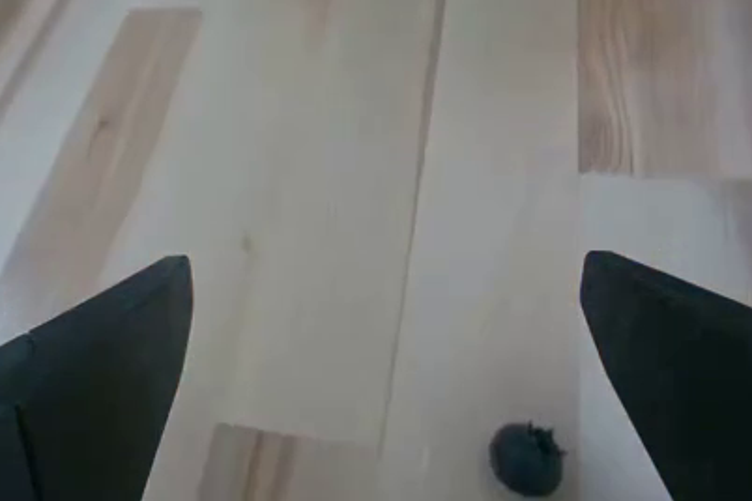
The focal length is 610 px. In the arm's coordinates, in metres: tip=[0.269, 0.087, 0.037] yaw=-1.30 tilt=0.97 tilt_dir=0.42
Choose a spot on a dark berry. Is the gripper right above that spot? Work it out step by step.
Dark berry: pixel (528, 458)
Where the gripper would land: (419, 364)
Gap right in the image: about 0.022 m
Gap up in the image: about -0.024 m
Image right, in the arm's axes = (cos(yaw), sin(yaw)) = (cos(-1.30), sin(-1.30)) = (0.267, -0.964)
Image up, in the arm's axes = (-sin(yaw), cos(yaw)) = (0.964, 0.267)
Move = gap right * image right + gap up * image up = 0.022 * (0.267, -0.964) + (-0.024) * (0.964, 0.267) = (-0.017, -0.028) m
Goal = tip + move = (0.269, 0.087) + (-0.017, -0.028) = (0.252, 0.059) m
Distance to move = sqrt((-0.017)^2 + (-0.028)^2) = 0.033 m
Lined up (within 0.02 m)? 0.033 >= 0.02, so no
